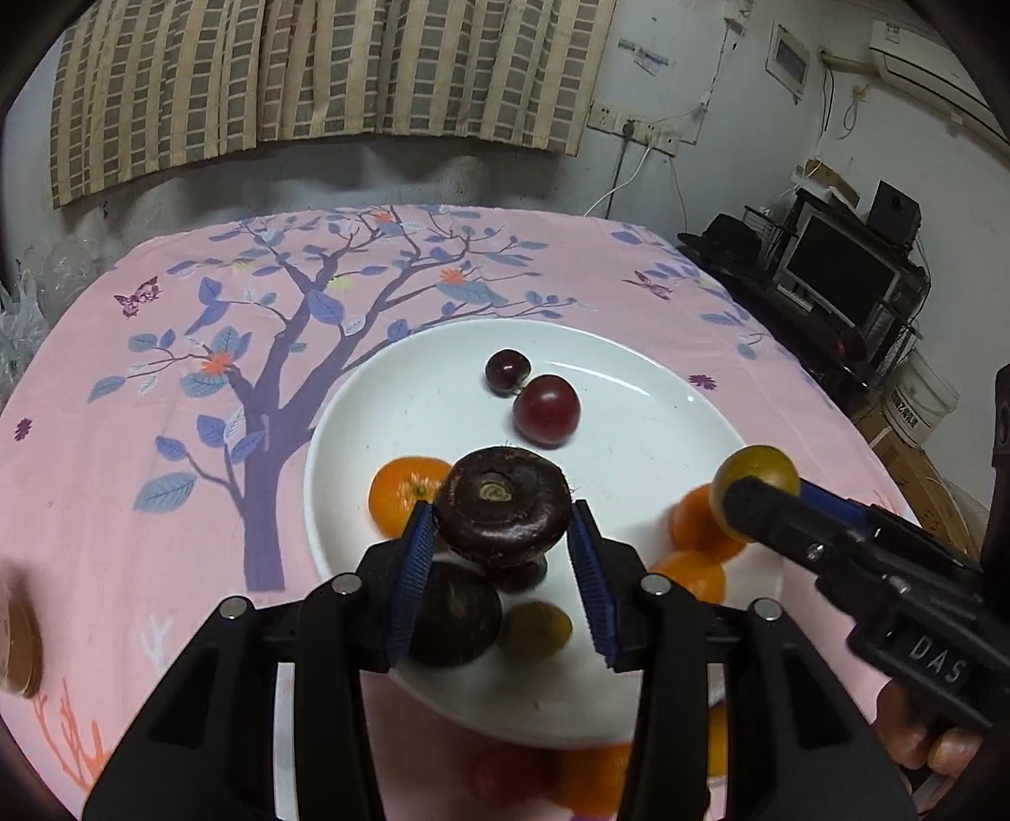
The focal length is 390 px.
Prompt: Real dimensions only: which is smaller, the small yellow-green fruit located at (537, 629) or the dark brown round fruit located at (502, 510)?
Response: small yellow-green fruit

Prompt: In this photo, would you say the dark brown round fruit located at (502, 510) is down or up from the dark cherry?
Response: down

Prompt: If someone slid the small yellow-green fruit located at (537, 629) over to the white oval plate located at (632, 455), would it travel up or down in the frame?
Response: up

